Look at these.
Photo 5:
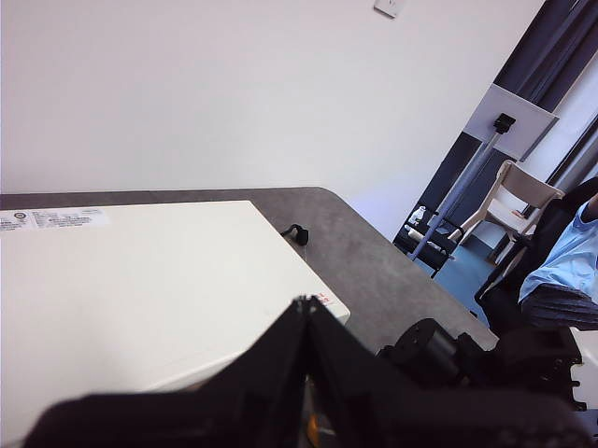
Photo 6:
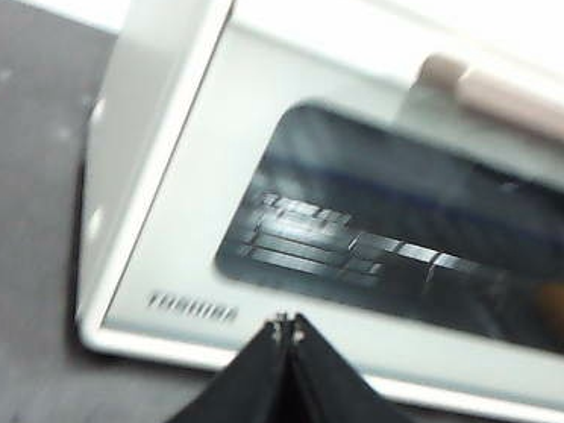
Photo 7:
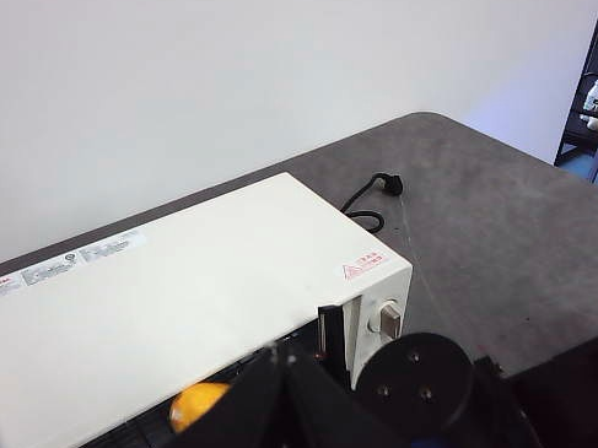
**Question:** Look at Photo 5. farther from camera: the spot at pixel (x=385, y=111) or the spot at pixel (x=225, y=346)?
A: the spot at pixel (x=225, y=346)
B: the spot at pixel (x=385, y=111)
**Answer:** B: the spot at pixel (x=385, y=111)

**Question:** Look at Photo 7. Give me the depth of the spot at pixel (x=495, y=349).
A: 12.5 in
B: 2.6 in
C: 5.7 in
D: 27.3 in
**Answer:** D: 27.3 in

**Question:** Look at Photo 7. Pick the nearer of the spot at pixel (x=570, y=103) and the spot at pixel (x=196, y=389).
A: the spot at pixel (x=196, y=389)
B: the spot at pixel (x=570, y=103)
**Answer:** A: the spot at pixel (x=196, y=389)

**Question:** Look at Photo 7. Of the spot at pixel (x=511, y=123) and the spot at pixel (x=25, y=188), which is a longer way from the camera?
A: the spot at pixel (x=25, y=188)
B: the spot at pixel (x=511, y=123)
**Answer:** B: the spot at pixel (x=511, y=123)

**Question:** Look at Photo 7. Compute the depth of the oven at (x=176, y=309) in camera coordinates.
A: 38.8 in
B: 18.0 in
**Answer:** B: 18.0 in

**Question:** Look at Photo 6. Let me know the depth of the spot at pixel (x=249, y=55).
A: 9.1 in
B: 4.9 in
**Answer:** A: 9.1 in

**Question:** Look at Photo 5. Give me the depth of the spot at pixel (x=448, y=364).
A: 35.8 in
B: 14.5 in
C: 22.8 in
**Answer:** B: 14.5 in

